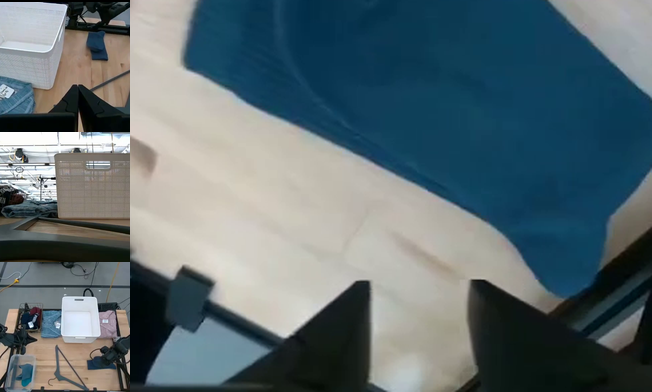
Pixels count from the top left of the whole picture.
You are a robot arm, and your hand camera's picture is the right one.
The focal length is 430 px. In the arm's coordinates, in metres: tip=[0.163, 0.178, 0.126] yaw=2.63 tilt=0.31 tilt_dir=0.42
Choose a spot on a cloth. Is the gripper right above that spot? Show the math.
Cloth: at (441, 101)
Where the gripper would land: (447, 121)
Error right in the picture ≈ -0.003 m
Error up in the picture ≈ 0.010 m
Picture right, in the arm's axes = (cos(yaw), sin(yaw)) = (cos(2.63), sin(2.63)) = (-0.872, 0.490)
Picture up, in the arm's axes = (-sin(yaw), cos(yaw)) = (-0.490, -0.872)
Move = error right × picture right + error up × picture up = -0.003 × (-0.872, 0.490) + 0.010 × (-0.490, -0.872) = (-0.002, -0.010) m
Goal = tip + move = (0.163, 0.178) + (-0.002, -0.010) = (0.161, 0.168) m
Length of the move = √((-0.002)² + (-0.010)²) = 0.010 m
Lined up (within 0.02 m)? 0.010 < 0.02, so yes
